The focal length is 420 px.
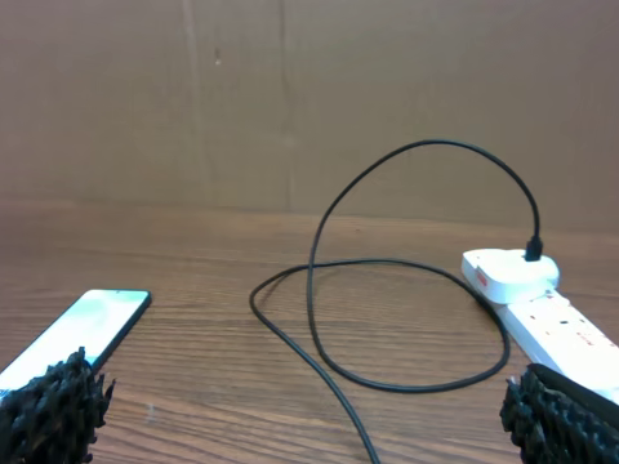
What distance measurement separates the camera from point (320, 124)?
594mm

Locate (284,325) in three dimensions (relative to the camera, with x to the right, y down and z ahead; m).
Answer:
(-0.024, 0.090, 0.404)

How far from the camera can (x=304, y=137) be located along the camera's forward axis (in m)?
0.606

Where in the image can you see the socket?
(565, 338)

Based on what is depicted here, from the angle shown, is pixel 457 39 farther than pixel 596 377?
Yes

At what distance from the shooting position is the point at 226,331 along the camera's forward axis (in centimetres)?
40.0

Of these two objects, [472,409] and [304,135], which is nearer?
[472,409]

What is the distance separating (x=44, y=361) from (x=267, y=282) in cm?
21.6

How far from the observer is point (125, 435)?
300 millimetres

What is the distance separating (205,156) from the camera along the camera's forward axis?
65.0 cm

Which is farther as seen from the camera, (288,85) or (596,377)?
(288,85)

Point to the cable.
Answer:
(442,142)

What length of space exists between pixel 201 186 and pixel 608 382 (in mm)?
570

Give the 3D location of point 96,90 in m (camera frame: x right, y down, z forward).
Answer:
(-0.329, -0.218, 0.646)

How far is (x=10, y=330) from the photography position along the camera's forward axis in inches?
16.19

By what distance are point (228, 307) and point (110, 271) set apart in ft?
0.582

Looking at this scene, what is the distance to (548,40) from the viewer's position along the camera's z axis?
0.494m

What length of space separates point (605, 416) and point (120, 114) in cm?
71.2

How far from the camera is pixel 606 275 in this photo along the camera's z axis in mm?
463

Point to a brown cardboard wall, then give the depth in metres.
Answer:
(293, 89), 0.583 metres
